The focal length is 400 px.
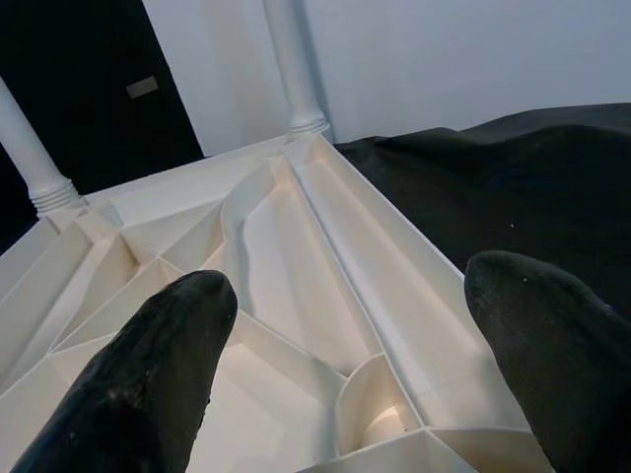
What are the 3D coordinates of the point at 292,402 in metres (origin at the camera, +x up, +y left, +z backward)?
(-0.075, 0.010, -0.174)

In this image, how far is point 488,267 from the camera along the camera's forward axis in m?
0.093

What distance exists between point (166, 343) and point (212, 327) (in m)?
0.019

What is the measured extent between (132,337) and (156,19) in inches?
22.59

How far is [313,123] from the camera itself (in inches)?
19.79

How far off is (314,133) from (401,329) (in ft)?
1.183

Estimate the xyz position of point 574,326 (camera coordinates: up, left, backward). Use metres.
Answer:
(-0.016, -0.044, -0.068)

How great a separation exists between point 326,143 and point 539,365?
445mm

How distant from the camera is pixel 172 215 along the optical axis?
42.3 centimetres

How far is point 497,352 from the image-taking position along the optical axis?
3.47 inches

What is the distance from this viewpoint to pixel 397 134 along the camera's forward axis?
47.4 centimetres

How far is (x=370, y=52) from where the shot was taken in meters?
0.461

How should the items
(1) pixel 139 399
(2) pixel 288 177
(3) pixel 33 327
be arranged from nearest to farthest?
(1) pixel 139 399 < (3) pixel 33 327 < (2) pixel 288 177

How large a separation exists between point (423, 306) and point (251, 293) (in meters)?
0.116

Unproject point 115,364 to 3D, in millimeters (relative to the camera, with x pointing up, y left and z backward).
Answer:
(-21, 32, -63)

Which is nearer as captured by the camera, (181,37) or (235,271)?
(235,271)

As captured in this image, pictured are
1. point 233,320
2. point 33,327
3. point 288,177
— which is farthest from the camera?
point 288,177

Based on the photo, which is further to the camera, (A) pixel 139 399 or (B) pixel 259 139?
(B) pixel 259 139

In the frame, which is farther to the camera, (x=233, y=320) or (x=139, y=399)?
(x=233, y=320)

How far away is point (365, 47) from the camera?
46.1cm

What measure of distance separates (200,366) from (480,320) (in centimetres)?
6.5

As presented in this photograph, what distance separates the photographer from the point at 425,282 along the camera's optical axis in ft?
0.723

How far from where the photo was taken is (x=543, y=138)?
0.388 meters
